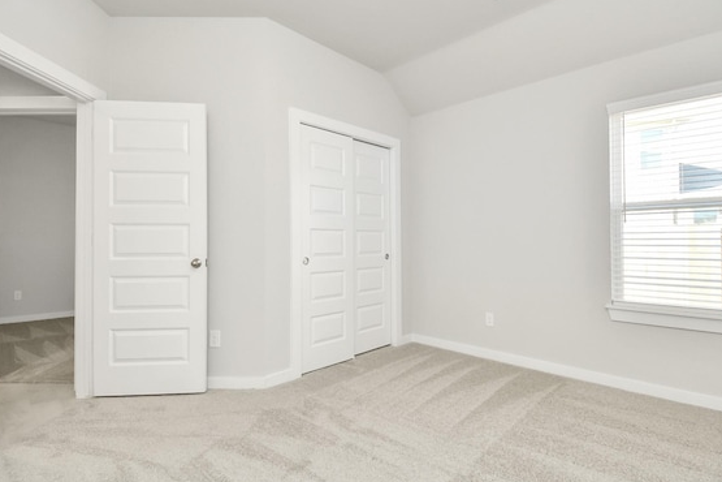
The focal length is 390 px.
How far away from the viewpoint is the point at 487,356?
3.52 m

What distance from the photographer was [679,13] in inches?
93.4

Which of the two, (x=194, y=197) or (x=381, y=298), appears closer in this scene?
(x=194, y=197)

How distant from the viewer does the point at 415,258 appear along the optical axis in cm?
415

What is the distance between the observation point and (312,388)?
2846mm

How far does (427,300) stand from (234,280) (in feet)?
6.65

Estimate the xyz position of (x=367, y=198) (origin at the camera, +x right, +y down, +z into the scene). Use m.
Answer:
(0.07, -0.41, 3.79)

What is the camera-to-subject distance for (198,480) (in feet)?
5.75

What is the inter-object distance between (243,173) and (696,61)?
3.19 meters

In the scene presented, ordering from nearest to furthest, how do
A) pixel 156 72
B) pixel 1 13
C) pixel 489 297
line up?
pixel 1 13 → pixel 156 72 → pixel 489 297

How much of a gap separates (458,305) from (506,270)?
2.05 ft

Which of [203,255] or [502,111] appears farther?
[502,111]

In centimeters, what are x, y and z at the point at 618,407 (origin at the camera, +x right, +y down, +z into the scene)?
(168, 108, 243)

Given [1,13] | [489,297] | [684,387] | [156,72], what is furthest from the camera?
[489,297]

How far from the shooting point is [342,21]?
296 cm

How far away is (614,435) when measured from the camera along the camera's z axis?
2.08m

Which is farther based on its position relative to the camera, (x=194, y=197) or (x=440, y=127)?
(x=440, y=127)

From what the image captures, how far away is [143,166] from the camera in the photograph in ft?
8.99

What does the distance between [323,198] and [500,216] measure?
1.60 meters

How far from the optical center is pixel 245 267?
9.54ft

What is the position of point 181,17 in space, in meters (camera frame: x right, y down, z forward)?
(-1.33, -1.65, 2.93)

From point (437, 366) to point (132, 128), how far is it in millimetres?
2957

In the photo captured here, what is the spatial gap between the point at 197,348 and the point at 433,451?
5.77 ft
